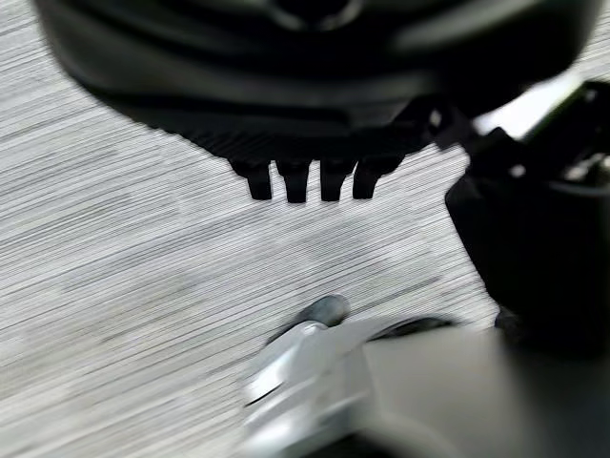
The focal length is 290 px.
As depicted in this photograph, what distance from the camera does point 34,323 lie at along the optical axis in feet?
1.93

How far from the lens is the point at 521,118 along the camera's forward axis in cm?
10.7

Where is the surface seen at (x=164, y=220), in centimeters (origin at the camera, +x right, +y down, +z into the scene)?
(-33.5, -4.2, 62.7)

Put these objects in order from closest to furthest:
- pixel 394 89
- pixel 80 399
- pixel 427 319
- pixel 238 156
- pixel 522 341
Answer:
pixel 394 89 → pixel 238 156 → pixel 522 341 → pixel 427 319 → pixel 80 399

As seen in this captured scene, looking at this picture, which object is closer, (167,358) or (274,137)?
(274,137)

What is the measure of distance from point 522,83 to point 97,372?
765mm

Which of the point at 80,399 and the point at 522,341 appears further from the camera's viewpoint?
the point at 80,399

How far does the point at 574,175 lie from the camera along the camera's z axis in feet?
0.35

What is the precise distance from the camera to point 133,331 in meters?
0.59

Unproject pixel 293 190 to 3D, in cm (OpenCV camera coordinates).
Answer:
(-1.4, -2.7, 15.4)

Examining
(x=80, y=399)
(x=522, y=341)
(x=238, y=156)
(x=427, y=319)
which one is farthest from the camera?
(x=80, y=399)

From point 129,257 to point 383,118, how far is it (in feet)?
2.28

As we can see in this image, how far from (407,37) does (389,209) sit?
0.61 m

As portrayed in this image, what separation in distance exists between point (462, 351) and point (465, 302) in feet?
1.64

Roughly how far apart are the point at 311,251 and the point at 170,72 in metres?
0.58

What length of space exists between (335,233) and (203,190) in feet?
1.01

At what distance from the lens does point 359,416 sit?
12.7 centimetres

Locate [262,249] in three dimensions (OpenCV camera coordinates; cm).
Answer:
(-12.1, 2.0, 62.1)

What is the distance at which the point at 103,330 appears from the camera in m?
0.59

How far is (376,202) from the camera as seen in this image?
0.63 m

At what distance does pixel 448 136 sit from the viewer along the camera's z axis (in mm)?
68

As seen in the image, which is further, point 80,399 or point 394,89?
point 80,399

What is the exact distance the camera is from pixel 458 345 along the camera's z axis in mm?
157
